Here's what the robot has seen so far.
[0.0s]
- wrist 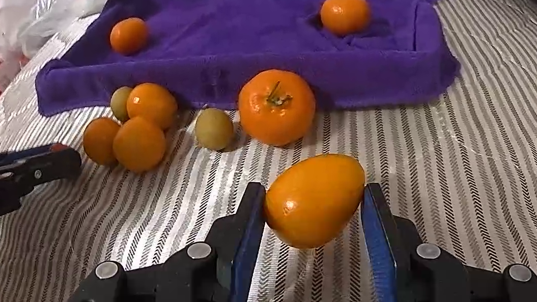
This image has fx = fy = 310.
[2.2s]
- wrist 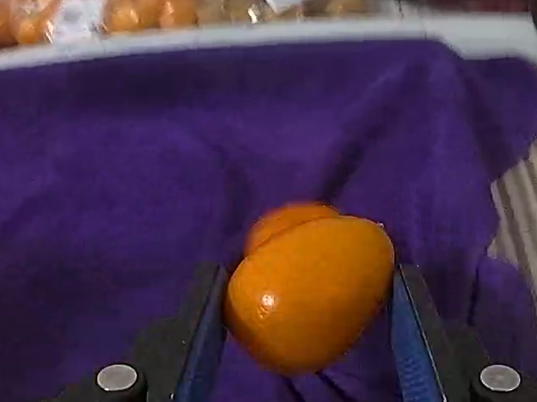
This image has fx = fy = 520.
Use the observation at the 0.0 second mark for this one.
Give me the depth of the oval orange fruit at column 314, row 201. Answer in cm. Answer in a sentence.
The camera is separated from the oval orange fruit at column 314, row 201 by 10.2 cm.
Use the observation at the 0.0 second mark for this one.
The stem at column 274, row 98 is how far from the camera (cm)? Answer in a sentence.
The z-distance from the camera to the stem at column 274, row 98 is 15.9 cm.
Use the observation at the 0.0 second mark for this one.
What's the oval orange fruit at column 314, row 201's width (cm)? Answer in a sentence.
The span of the oval orange fruit at column 314, row 201 from edge to edge is 4.1 cm.
